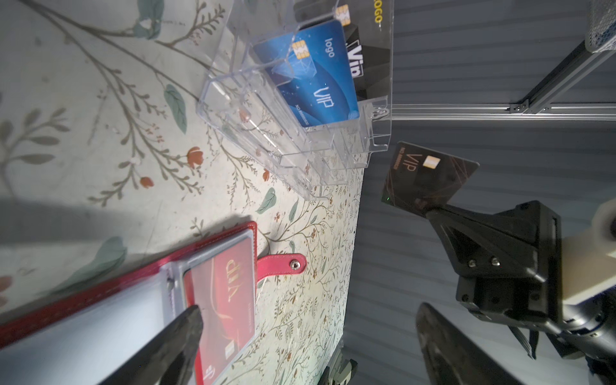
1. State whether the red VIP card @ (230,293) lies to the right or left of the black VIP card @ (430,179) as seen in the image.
left
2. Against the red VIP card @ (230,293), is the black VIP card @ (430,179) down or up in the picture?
up
